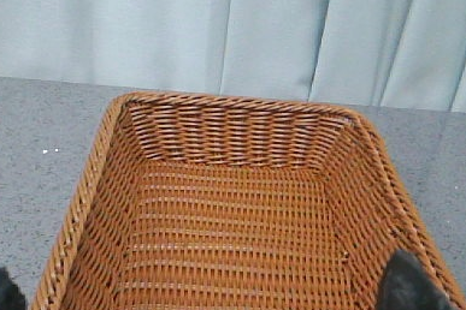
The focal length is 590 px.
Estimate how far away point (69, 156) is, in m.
0.575
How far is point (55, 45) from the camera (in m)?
0.706
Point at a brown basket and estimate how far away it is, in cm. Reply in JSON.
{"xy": [234, 226], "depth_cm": 48.4}
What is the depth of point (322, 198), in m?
0.529
